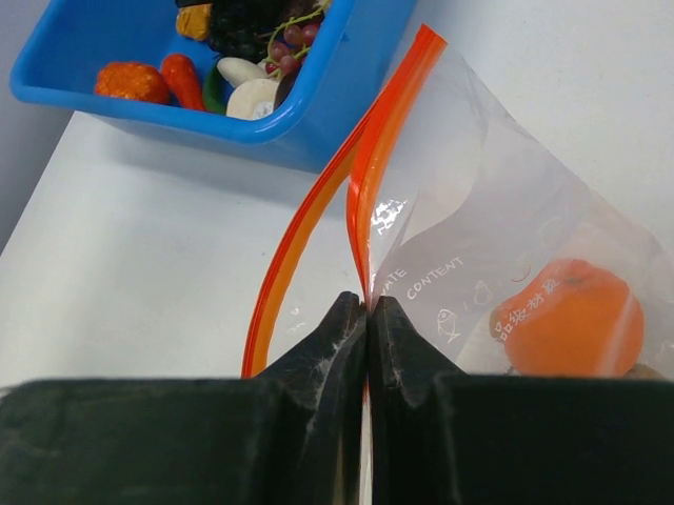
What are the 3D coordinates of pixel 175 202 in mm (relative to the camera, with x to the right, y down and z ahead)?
(-178, -56, 519)

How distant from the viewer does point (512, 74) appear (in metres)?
0.383

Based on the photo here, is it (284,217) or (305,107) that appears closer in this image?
(305,107)

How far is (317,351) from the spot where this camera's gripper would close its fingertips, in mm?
54

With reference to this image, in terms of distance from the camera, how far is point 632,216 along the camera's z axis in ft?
0.997

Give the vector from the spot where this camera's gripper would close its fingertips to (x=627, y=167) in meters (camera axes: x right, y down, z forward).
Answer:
(0.204, -0.080, 0.167)

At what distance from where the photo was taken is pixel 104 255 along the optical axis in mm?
546

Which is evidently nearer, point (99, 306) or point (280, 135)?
point (280, 135)

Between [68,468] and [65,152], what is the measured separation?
73.0cm

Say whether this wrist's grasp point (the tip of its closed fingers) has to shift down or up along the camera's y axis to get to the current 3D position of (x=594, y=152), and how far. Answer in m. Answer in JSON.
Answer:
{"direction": "up", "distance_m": 0.095}

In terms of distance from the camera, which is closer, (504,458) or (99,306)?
(504,458)

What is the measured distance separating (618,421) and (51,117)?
82.0 centimetres

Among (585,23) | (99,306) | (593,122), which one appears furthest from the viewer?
(99,306)

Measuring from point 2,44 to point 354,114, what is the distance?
534 millimetres

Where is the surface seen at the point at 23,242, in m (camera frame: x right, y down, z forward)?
(-0.410, -0.013, 0.629)

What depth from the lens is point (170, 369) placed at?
17.59 inches

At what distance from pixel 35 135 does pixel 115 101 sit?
386 millimetres

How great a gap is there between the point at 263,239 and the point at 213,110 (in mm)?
165

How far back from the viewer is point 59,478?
3.2cm

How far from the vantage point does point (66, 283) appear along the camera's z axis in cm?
56.0

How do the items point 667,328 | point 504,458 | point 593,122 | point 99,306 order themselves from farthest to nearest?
point 99,306 → point 593,122 → point 667,328 → point 504,458

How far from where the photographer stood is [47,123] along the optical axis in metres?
0.692

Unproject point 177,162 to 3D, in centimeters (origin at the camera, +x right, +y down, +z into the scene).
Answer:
(-18.2, -10.4, 53.9)

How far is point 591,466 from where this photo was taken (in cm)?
2.9

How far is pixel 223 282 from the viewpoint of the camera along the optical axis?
452 mm

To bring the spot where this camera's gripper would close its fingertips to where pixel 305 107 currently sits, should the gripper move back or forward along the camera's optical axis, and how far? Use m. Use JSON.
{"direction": "forward", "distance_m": 0.164}

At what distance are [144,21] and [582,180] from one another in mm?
543
